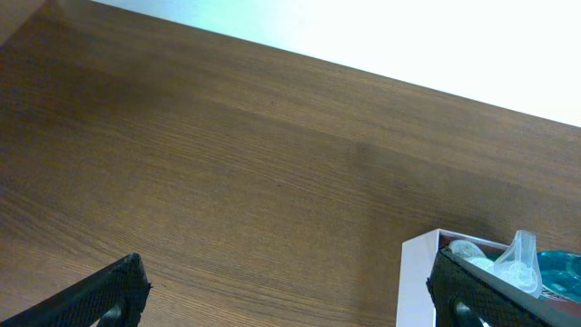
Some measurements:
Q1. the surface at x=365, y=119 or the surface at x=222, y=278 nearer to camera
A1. surface at x=222, y=278

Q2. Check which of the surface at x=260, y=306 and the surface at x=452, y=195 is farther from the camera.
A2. surface at x=452, y=195

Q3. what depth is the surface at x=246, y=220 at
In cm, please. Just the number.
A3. 40.6

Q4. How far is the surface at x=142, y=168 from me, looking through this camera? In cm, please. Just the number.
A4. 42.8

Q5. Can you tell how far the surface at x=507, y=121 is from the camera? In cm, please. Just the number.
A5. 51.0

